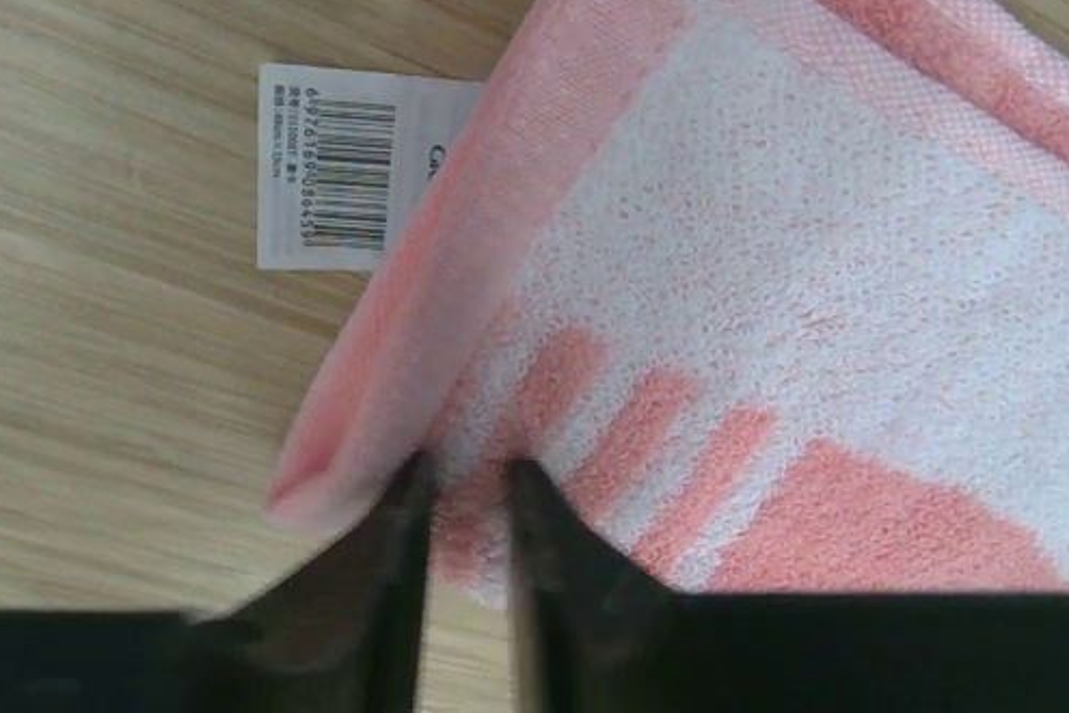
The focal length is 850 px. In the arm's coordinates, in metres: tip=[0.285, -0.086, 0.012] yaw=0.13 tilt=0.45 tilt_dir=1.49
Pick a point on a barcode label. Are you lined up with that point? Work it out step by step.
Barcode label: pixel (329, 163)
Going straight down, the gripper lands at: (473, 475)
Gap right in the image ≈ -0.021 m
Gap up in the image ≈ 0.054 m
Image right, in the arm's axes = (cos(yaw), sin(yaw)) = (cos(0.13), sin(0.13)) = (0.992, 0.130)
Image up, in the arm's axes = (-sin(yaw), cos(yaw)) = (-0.130, 0.992)
Move = gap right × image right + gap up × image up = -0.021 × (0.992, 0.130) + 0.054 × (-0.130, 0.992) = (-0.028, 0.051) m
Goal = tip + move = (0.285, -0.086) + (-0.028, 0.051) = (0.257, -0.035) m
Distance to move = √((-0.028)² + 0.051²) = 0.058 m
Lined up (within 0.02 m)? 0.058 ≥ 0.02, so no
